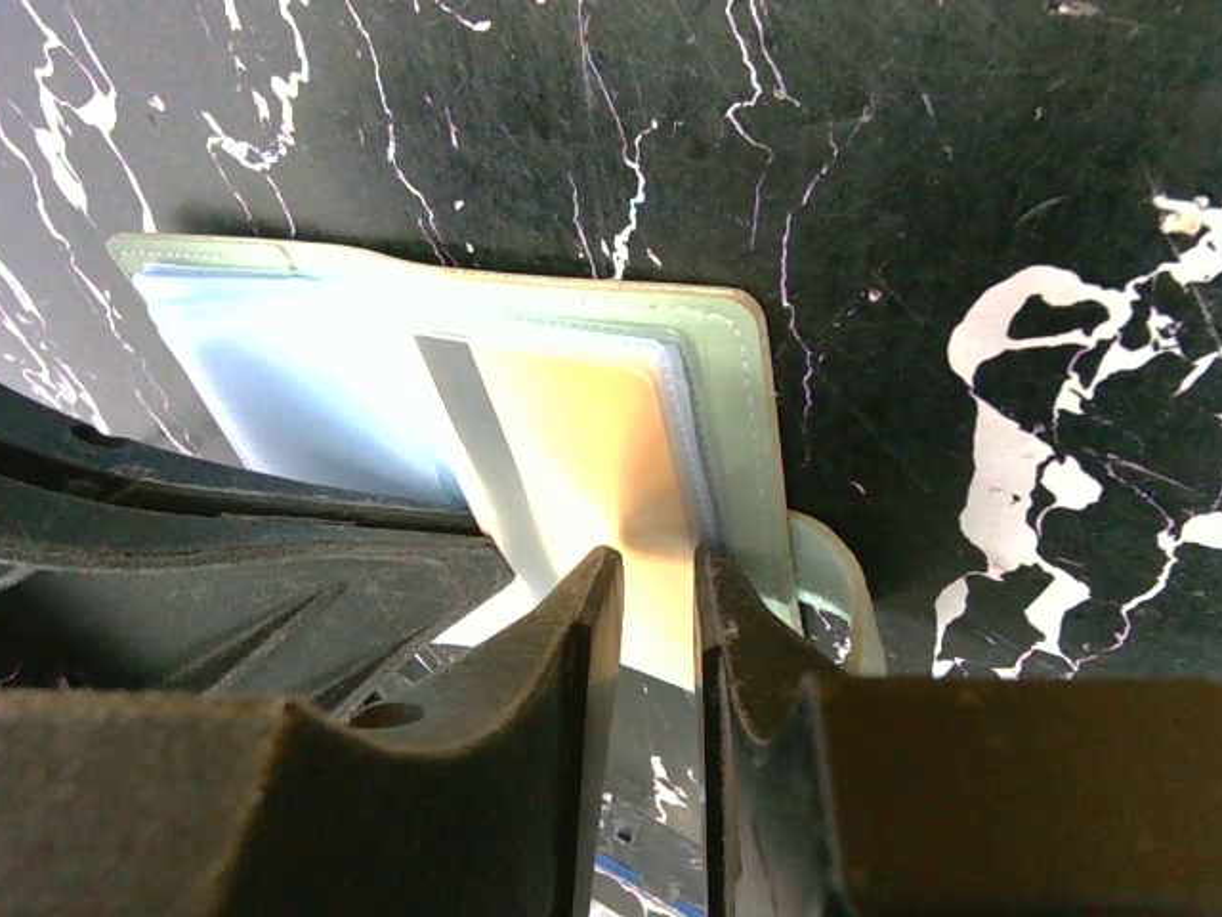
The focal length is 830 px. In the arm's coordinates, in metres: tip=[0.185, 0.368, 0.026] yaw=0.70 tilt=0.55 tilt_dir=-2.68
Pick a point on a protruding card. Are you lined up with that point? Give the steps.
Protruding card: at (585, 442)
Going straight down, the gripper lands at: (665, 549)
Offset right in the picture ≈ -0.015 m
Offset up in the picture ≈ 0.019 m
Picture right, in the arm's axes = (cos(yaw), sin(yaw)) = (cos(0.70), sin(0.70)) = (0.765, 0.644)
Picture up, in the arm's axes = (-sin(yaw), cos(yaw)) = (-0.644, 0.765)
Move = offset right * picture right + offset up * picture up = -0.015 * (0.765, 0.644) + 0.019 * (-0.644, 0.765) = (-0.024, 0.005) m
Goal = tip + move = (0.185, 0.368) + (-0.024, 0.005) = (0.161, 0.373) m
Length of the move = sqrt((-0.024)^2 + 0.005^2) = 0.025 m
Lined up (within 0.02 m)? 0.025 >= 0.02, so no
